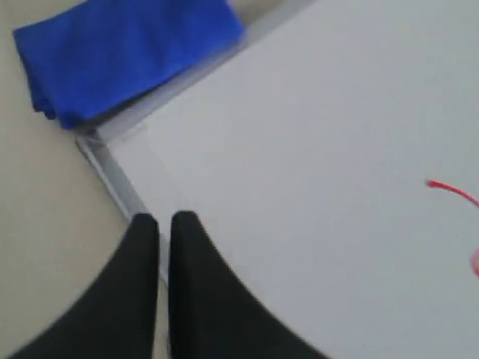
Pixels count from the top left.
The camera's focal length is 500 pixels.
[request] If I flick the cloth near 129,31 sideways toward whichever left-or-right border of the image is closest, does it go right or left?
[reply] left
[request] In the picture, is moving to the cloth near 129,31 from the centre a move towards or away from the left edge?
[reply] towards
